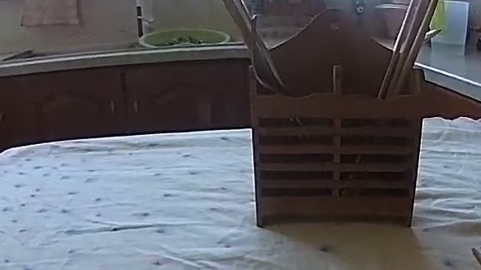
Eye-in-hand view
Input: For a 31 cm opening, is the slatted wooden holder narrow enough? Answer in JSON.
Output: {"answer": true}
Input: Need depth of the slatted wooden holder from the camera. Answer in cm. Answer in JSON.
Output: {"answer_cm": 41.5}
